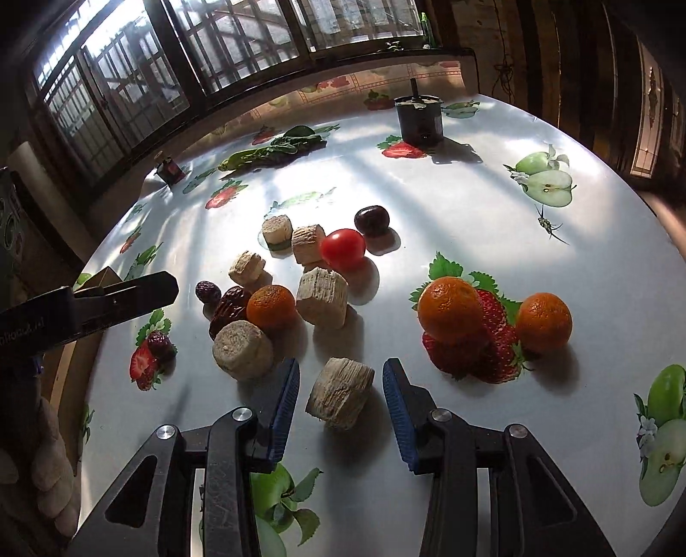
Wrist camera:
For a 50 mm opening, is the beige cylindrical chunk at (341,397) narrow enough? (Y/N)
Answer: Y
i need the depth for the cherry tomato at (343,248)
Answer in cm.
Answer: Somewhere near 16.6 cm.
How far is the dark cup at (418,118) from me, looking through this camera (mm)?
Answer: Maybe 250 mm.
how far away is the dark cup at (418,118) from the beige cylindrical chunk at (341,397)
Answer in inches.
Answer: The distance is about 12.1 in.
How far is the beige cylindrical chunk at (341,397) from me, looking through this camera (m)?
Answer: About 0.108 m.
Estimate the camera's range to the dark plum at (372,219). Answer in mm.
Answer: It's 184 mm away.
